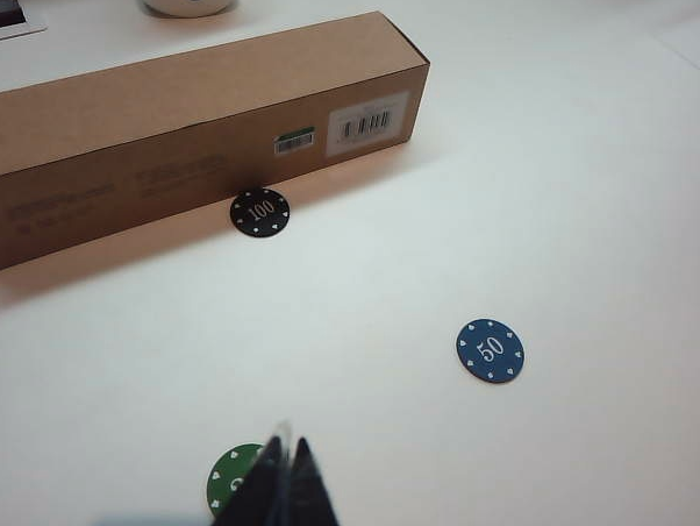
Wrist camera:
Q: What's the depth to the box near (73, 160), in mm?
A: 274 mm.
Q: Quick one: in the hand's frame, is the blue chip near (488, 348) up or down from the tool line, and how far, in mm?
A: Down 119 mm.
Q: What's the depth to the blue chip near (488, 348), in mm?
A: 305 mm.
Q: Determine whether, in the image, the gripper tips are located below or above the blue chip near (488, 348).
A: Below.
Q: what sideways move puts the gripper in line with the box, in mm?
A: Left 129 mm.
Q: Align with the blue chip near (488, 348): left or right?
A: Right.
